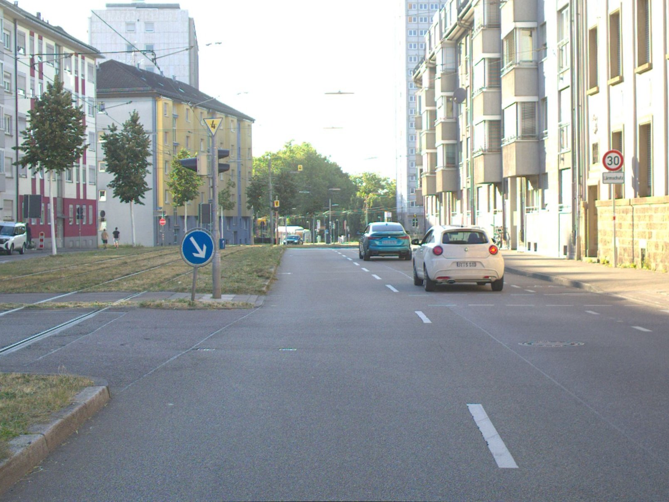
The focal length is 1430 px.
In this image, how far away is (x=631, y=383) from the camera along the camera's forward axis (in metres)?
13.4

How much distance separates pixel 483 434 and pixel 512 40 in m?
54.2

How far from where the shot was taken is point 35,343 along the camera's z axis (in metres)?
16.9

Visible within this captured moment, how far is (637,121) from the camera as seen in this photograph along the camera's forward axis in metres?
39.5

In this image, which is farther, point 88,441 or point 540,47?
point 540,47

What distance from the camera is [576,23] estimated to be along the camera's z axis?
49161 millimetres

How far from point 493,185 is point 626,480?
211 ft

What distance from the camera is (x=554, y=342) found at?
1754 centimetres

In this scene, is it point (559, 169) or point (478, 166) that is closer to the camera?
point (559, 169)

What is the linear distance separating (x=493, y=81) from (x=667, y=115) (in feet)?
97.1

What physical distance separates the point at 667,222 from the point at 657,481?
28738 mm

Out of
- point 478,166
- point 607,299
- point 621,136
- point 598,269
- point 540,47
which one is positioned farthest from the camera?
point 478,166

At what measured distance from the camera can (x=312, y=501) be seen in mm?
7757

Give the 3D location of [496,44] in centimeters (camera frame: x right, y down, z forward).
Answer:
(712, -903, 6311)

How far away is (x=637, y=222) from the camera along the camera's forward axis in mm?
39630

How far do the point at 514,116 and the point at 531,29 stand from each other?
9784 mm

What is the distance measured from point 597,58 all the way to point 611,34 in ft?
8.21

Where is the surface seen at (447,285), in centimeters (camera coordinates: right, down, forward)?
(242, 73, 3063)

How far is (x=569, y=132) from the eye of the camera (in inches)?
1966

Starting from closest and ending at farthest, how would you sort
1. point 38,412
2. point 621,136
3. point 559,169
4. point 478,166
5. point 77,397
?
point 38,412 < point 77,397 < point 621,136 < point 559,169 < point 478,166

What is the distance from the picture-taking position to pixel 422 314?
23.2 m

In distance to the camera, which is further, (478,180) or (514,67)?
(478,180)

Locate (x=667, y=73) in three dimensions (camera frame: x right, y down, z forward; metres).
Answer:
(8.45, -4.46, 36.38)
